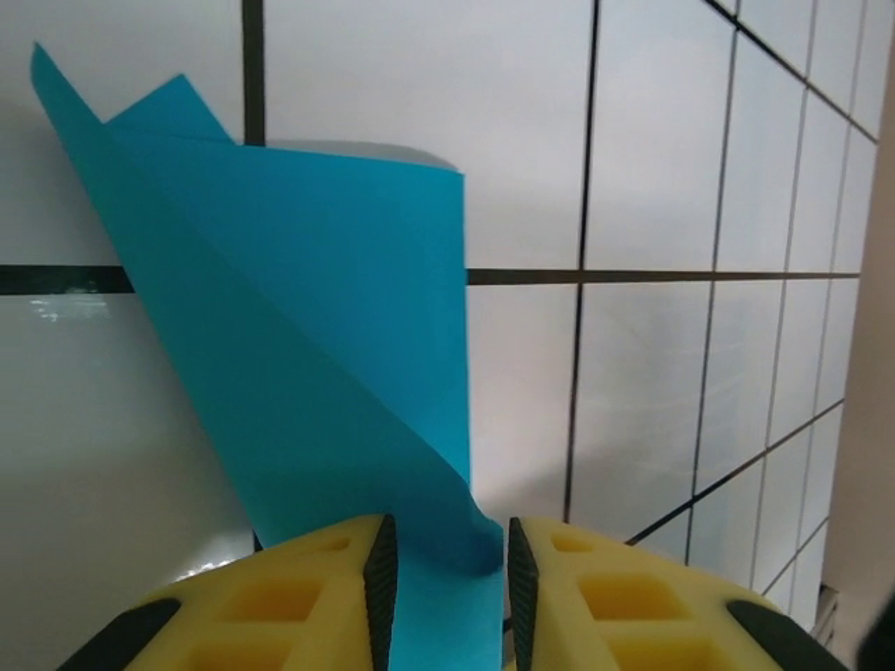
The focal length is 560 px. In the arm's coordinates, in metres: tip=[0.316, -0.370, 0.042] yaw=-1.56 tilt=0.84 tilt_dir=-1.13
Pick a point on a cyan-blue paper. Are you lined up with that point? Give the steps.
Cyan-blue paper: at (297, 276)
Going straight down, the gripper lands at: (348, 489)
Offset right in the image ≈ -0.012 m
Offset up in the image ≈ 0.044 m
Image right, in the arm's axes = (cos(yaw), sin(yaw)) = (cos(-1.56), sin(-1.56)) = (0.011, -1.000)
Image up, in the arm's axes = (-sin(yaw), cos(yaw)) = (1.000, 0.011)
Move = offset right × image right + offset up × image up = -0.012 × (0.011, -1.000) + 0.044 × (1.000, 0.011) = (0.044, 0.012) m
Goal = tip + move = (0.316, -0.370) + (0.044, 0.012) = (0.360, -0.358) m
Distance to move = √(0.044² + 0.012²) = 0.046 m
Lined up (within 0.02 m)? 0.046 ≥ 0.02, so no
